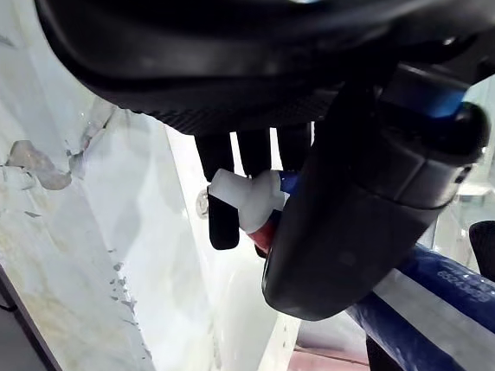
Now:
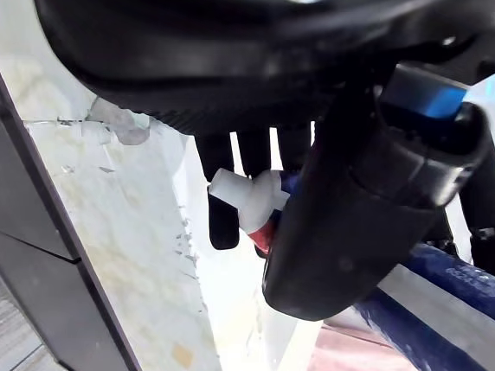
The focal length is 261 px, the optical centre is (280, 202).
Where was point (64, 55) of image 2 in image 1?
on the gripper
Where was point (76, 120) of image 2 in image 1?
out of view
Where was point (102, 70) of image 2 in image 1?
on the gripper
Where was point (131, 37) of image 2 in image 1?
on the gripper
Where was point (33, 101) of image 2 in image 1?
out of view
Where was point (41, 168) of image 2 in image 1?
out of view
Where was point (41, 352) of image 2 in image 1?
out of view
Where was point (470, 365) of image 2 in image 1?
on the gripper
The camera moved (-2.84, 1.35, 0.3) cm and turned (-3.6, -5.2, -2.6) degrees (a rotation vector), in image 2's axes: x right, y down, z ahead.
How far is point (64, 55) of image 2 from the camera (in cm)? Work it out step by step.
Match in image 1: it moves with the camera, so can't triangulate
Depth by eye ≈ 5.1 cm
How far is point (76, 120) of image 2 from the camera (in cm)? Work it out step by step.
Match in image 1: out of view, so can't triangulate
Depth by eye ≈ 18.7 cm
